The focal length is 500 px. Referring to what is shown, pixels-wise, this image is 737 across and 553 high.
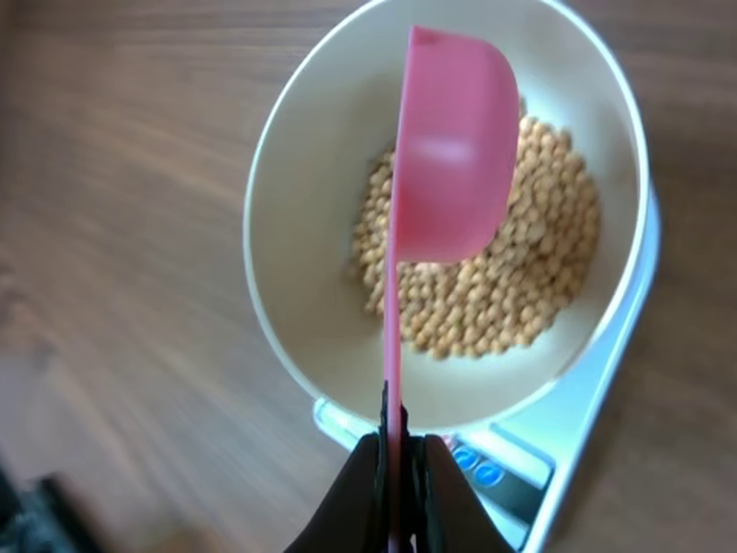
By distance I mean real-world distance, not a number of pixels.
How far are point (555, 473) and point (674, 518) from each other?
5.4cm

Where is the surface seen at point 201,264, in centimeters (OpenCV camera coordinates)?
(-13.6, -1.0, 42.1)

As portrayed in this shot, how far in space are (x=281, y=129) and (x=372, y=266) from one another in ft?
0.25

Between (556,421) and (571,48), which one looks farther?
(556,421)

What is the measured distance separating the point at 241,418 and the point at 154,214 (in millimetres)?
210

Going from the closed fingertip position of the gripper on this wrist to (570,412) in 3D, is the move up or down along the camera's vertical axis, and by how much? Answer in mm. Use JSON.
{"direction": "down", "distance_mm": 26}

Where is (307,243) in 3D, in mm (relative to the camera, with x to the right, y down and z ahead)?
(-29, -16, 250)

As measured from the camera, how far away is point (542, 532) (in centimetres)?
22.7

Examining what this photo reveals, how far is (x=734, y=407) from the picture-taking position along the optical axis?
0.20 m

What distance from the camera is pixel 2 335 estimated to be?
66.3 centimetres

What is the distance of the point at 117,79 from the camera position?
52.3 cm

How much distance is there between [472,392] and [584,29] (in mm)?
132

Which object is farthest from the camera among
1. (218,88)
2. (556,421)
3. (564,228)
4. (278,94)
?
(218,88)

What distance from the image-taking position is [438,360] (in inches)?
9.06

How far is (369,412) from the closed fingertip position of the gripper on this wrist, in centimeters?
10.1

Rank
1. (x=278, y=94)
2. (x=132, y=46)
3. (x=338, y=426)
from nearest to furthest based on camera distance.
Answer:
(x=338, y=426), (x=278, y=94), (x=132, y=46)

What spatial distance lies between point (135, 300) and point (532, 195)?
0.40 meters

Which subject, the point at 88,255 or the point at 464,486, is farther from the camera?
the point at 88,255

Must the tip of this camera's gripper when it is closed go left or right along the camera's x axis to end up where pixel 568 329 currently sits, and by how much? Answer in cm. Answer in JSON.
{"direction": "right", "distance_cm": 7.0}

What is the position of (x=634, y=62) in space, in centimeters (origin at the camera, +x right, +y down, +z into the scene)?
(12.8, -10.3, 22.8)

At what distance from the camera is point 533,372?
6.89 inches

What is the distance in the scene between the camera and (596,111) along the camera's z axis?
0.17 meters

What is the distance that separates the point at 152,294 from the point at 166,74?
0.20 metres

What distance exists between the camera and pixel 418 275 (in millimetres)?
230

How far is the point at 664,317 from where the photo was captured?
0.21 metres

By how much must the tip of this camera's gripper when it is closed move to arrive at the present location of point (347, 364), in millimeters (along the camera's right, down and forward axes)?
(-15, 5, 129)

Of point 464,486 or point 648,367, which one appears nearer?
point 464,486
